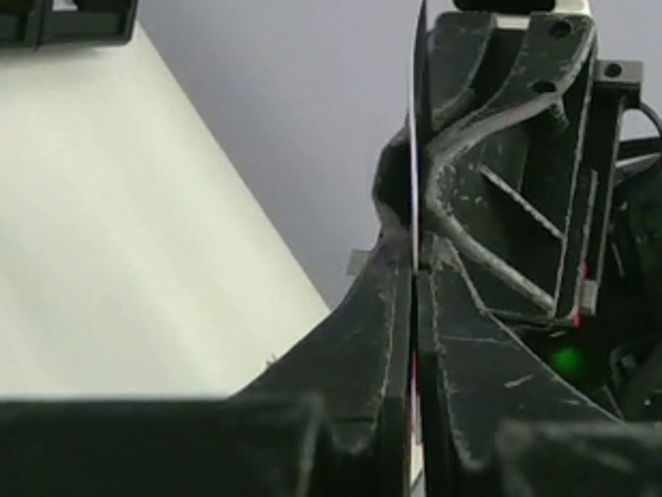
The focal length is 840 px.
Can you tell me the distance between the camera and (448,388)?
0.268 feet

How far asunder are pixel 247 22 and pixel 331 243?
234 mm

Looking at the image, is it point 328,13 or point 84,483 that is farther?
point 328,13

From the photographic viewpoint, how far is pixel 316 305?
0.75 meters

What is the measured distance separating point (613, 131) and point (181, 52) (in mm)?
649

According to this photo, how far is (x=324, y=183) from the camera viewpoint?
2.716ft

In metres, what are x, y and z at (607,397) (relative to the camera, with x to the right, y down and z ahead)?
(0.115, 0.062, 0.347)

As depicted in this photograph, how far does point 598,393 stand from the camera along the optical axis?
34.9 centimetres

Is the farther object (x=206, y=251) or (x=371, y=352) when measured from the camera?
(x=206, y=251)

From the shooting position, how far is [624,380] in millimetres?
350

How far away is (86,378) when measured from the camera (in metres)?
0.50

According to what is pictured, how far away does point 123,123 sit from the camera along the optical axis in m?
0.67

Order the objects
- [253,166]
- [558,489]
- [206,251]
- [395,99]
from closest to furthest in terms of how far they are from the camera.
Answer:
[558,489] → [206,251] → [395,99] → [253,166]

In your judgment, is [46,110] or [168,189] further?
[168,189]

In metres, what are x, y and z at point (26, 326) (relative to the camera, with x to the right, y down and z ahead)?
(-0.165, 0.041, 0.480)

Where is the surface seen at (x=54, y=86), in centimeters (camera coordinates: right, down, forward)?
(-20.2, -11.9, 62.4)

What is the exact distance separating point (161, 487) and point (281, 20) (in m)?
0.81

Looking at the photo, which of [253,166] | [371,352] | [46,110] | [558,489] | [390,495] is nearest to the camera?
[558,489]

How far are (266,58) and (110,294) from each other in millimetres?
355

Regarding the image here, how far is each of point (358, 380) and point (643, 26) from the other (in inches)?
27.84

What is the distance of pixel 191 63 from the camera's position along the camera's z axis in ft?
2.78

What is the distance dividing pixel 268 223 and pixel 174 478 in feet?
2.42

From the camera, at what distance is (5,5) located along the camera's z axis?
57.2cm
